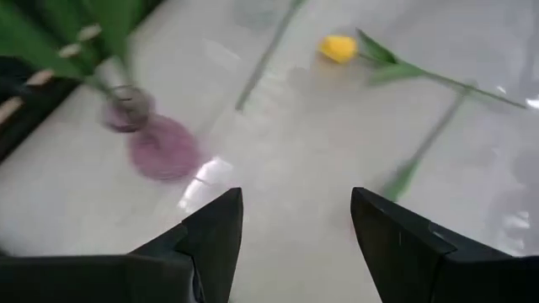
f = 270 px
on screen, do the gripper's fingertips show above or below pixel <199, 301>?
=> above
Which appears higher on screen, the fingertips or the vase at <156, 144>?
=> the vase at <156, 144>
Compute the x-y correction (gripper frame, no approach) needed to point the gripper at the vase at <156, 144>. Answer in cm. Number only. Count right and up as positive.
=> [-14.9, -4.4]
